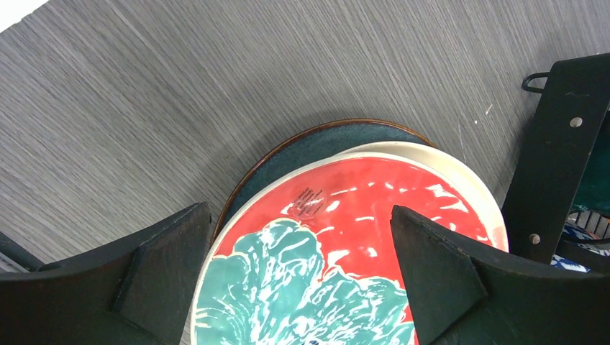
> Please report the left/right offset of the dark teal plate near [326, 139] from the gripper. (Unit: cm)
right: 1.8 cm
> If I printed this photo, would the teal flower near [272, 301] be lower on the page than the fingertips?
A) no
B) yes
B
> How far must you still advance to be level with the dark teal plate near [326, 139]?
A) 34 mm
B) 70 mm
B
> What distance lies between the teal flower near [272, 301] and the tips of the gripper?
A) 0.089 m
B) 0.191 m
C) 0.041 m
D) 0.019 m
A
